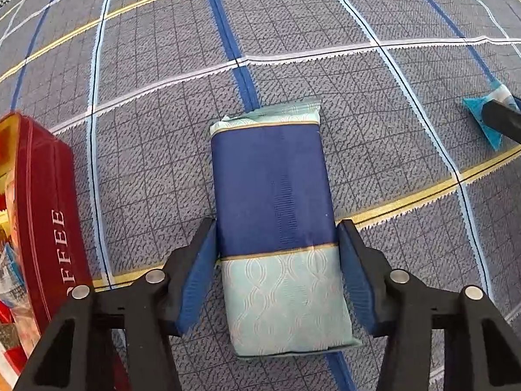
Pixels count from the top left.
Checking: how far is the blue packet @ x=275, y=191 from the plaid tabletop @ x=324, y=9?
Options: 104 millimetres | 153 millimetres
153 millimetres

Please work out how wide the blue packet is.
Options: 21 millimetres | 51 millimetres | 33 millimetres
51 millimetres

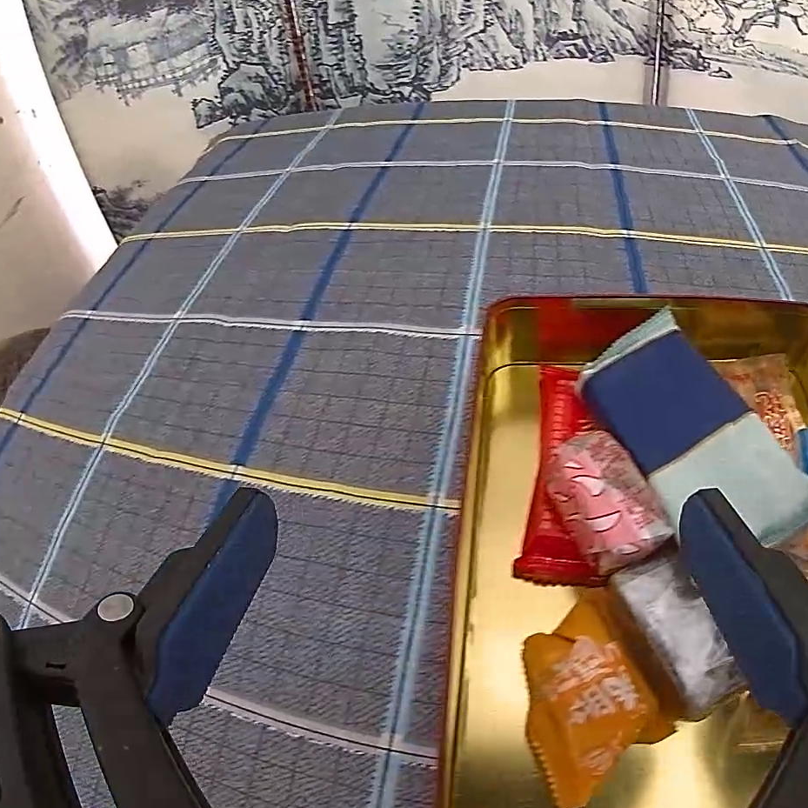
Checking: how far is the red packet @ x=557, y=451 from the pink sweet @ x=601, y=504?
Options: 43 millimetres | 26 millimetres | 16 millimetres | 10 millimetres
26 millimetres

